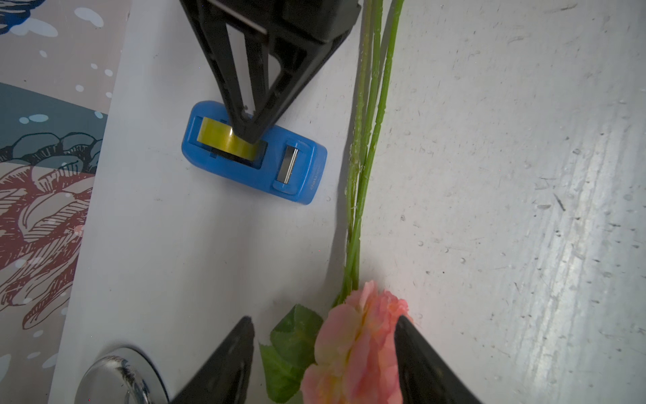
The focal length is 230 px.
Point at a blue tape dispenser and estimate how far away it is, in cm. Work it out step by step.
Position in the image: (279, 166)
Edges: (187, 126), (320, 179)
Span in pixels = sqrt((320 - 187)^2 + (179 - 126)^2) = 143 px
Physical span ≈ 12.1 cm
Distance = focal length * physical span / span in pixels = 230 * 12.1 / 143 = 19.5 cm
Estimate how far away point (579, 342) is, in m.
0.139
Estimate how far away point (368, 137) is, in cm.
18.5
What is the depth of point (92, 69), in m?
0.324
